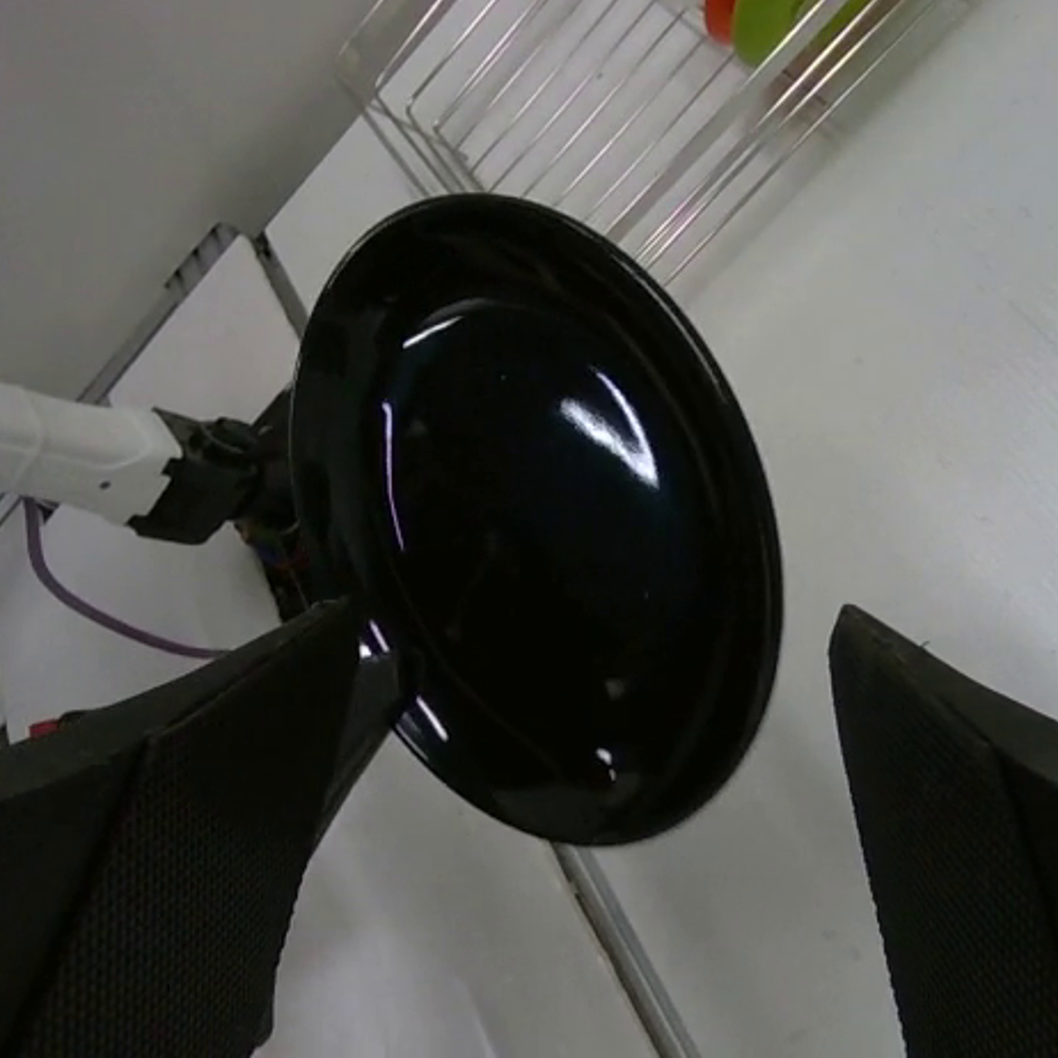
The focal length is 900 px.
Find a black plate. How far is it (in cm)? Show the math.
Location: (530, 479)
Endpoints: (397, 213), (686, 814)
Size in pixels = √((686 - 397)² + (814 - 213)²) = 667 px
True size ≈ 14.3 cm
Distance = focal length · true size / size in pixels = 900 · 14.3 / 667 = 19.3 cm
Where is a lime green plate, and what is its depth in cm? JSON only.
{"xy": [775, 17], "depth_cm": 48.8}
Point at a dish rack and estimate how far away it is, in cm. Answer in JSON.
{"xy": [541, 79], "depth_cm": 69.6}
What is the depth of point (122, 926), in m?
0.079
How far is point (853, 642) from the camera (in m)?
0.131
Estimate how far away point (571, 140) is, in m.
0.666
